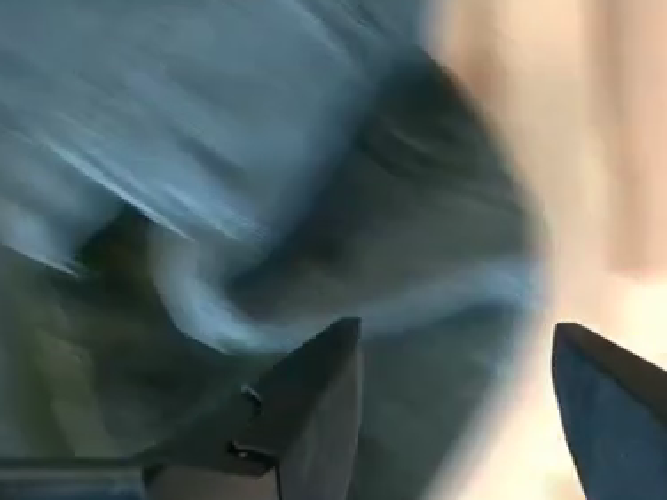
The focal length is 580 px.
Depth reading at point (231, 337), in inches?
7.5 inches.
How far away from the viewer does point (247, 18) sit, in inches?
7.5 inches.
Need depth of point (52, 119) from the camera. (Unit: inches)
7.2 inches.
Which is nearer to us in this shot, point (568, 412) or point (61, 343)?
Point (568, 412).
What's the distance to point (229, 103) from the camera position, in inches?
7.5 inches.
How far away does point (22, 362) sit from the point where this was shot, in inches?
7.1 inches.
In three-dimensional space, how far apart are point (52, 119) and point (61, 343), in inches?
2.6 inches.
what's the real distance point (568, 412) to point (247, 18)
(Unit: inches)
6.1 inches.
